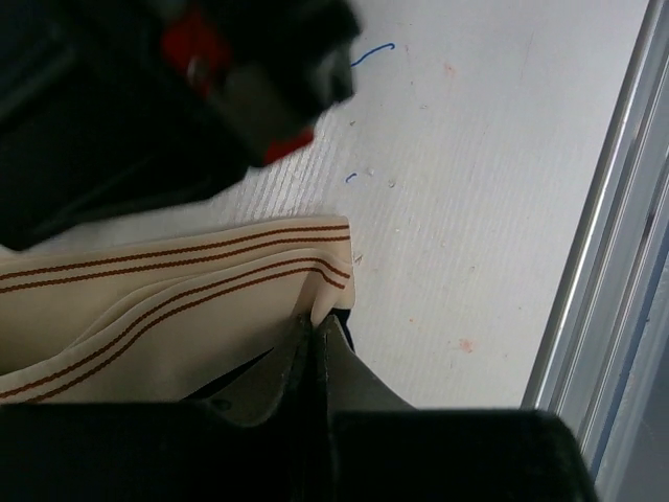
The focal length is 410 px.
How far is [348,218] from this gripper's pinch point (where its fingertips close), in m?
0.04

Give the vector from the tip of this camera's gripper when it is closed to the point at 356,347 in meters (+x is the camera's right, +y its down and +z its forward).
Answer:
(0.015, 0.014, 0.018)

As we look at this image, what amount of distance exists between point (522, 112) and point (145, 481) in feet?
0.65

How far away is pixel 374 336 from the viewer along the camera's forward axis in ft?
0.55

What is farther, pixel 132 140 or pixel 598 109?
pixel 598 109

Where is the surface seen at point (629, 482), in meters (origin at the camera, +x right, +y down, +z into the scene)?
(0.182, 0.144, 0.254)

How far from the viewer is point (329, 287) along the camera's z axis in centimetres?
15.3

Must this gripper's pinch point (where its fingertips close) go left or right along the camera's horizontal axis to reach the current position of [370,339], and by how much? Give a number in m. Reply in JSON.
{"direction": "right", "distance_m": 0.020}

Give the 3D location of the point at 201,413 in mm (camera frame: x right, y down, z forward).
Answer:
(-12, 13, 33)

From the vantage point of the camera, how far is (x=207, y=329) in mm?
140

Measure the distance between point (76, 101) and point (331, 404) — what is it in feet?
0.22

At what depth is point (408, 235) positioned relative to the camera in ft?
0.55

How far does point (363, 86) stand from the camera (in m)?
0.15

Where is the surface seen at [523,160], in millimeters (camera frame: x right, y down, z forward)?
(84, -43, 187)

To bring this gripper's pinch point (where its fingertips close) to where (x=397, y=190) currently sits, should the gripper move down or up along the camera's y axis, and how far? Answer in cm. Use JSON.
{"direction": "up", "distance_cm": 5.0}

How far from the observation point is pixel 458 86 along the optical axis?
0.549 ft

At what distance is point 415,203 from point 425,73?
0.05 metres

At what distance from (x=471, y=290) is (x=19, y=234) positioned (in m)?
0.16

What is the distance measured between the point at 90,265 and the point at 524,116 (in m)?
0.18

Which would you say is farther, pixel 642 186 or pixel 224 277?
pixel 642 186

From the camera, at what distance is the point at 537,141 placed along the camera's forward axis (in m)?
0.19

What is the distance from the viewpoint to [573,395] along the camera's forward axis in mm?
221

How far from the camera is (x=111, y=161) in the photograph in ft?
0.24

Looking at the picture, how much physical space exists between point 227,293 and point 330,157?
0.06 meters

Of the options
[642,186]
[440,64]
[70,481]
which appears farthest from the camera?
[642,186]

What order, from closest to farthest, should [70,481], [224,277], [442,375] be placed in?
[70,481]
[224,277]
[442,375]

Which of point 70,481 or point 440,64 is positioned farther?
point 440,64
